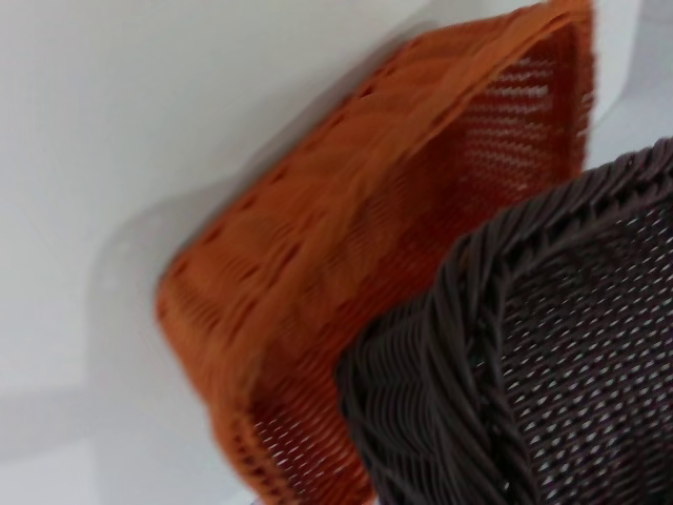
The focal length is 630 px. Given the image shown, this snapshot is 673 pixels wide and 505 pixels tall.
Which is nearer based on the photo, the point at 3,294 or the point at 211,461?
the point at 3,294

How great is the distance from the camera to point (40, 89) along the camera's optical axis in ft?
0.740

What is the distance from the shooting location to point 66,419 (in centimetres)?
29.2

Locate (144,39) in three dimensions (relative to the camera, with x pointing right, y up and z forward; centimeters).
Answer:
(-7.7, 8.3, 24.8)

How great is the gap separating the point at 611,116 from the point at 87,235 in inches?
24.17

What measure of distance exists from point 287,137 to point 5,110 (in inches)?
5.51

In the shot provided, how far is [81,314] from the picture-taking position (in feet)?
0.903

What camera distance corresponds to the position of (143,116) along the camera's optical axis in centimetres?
26.1

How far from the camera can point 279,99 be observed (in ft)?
1.031

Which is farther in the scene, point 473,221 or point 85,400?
point 473,221

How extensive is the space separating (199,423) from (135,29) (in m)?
0.220

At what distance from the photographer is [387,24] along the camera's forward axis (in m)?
0.357

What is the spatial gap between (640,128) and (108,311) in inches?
24.22

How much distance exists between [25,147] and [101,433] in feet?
0.493

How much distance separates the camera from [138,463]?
341 millimetres

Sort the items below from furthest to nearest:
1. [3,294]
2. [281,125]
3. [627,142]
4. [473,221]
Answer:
1. [627,142]
2. [473,221]
3. [281,125]
4. [3,294]

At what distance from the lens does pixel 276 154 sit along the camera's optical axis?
328mm

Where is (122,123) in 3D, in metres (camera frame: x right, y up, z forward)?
(-0.088, 0.052, 0.255)

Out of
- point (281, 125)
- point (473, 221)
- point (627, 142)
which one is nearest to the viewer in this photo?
point (281, 125)

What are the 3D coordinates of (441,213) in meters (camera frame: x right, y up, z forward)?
(0.069, 0.029, 0.449)

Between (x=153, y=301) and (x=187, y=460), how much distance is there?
0.120m

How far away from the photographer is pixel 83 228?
0.260 meters

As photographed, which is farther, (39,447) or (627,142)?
(627,142)
